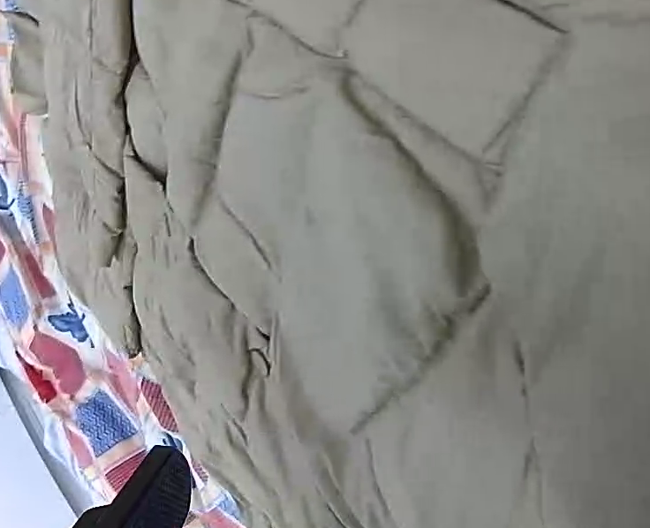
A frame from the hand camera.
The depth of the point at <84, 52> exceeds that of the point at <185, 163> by 0.05m.
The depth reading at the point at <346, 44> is 0.12m.
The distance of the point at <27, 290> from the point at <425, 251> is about 0.91m.
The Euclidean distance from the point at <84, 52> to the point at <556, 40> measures 0.29m.
